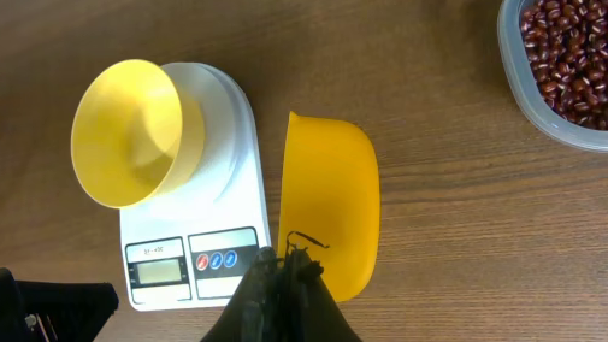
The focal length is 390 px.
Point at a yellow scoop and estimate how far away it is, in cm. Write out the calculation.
Pixel: (331, 198)
Edge pixels: (280, 204), (379, 210)
Apparent size = √((379 − 280)² + (210 − 204)²) = 99 px
Physical size ≈ 2.9 cm
Depth = focal length × physical size ÷ apparent size = 390 × 2.9 ÷ 99 = 11.4 cm
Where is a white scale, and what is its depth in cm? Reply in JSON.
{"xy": [195, 233], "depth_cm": 34.0}
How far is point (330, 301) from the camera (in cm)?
6.7
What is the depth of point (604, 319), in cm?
23.9
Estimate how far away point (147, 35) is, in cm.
43.6
